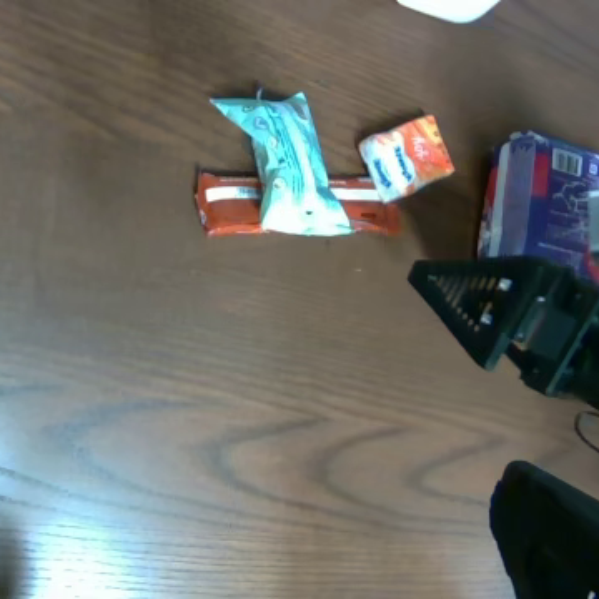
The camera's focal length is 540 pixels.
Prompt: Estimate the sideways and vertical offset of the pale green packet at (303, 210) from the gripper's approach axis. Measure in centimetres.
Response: It's 5.0 centimetres right and 3.7 centimetres down.

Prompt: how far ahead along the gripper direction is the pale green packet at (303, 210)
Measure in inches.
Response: Around 11.7 inches to go.

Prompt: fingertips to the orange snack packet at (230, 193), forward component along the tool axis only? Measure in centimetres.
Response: I'd say 32.6 centimetres.

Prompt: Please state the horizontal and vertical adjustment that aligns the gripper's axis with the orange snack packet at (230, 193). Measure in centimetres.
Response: Shift 0.1 centimetres left and 3.4 centimetres down.

